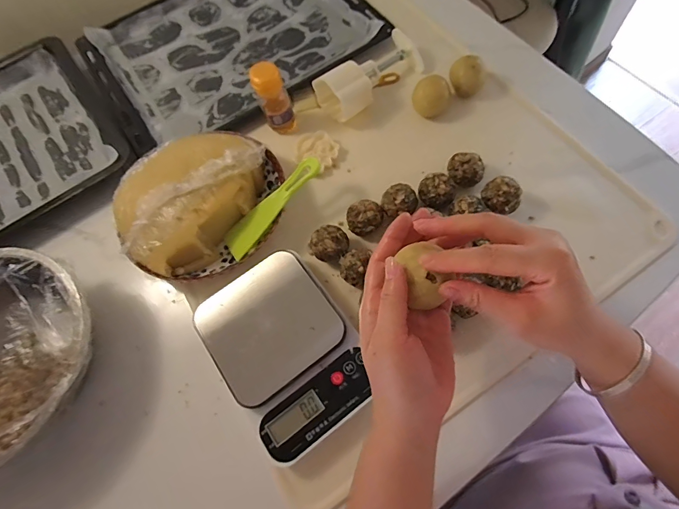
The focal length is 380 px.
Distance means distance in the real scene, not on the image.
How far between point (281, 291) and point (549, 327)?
0.806 feet

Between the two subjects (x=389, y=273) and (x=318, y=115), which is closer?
(x=389, y=273)

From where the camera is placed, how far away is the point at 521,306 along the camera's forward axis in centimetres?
24.8

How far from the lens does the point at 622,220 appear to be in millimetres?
404

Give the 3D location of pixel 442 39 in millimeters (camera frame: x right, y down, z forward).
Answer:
(151, -312, 543)

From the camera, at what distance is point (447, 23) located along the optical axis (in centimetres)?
55.3

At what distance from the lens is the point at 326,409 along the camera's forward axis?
0.359 m

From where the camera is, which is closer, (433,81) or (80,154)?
(433,81)

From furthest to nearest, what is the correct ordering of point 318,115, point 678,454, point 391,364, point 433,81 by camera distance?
point 318,115
point 433,81
point 678,454
point 391,364

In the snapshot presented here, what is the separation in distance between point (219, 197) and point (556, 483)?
0.465 metres

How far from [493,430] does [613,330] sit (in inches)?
5.83

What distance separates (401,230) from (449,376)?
0.116 metres

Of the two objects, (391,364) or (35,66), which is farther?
(35,66)

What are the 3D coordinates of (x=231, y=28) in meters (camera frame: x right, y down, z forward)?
(-0.166, -0.349, 0.595)

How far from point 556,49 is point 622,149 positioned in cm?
90.2

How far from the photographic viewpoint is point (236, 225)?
438mm

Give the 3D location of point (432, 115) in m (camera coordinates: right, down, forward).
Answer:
(0.120, -0.178, 0.478)

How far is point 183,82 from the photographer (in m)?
0.559

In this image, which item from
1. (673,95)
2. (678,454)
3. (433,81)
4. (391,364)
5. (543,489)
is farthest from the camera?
(673,95)

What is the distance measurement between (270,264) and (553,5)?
1.041 metres

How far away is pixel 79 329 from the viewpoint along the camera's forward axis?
1.201 feet

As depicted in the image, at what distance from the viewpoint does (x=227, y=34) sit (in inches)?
23.27

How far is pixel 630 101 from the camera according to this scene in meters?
1.311
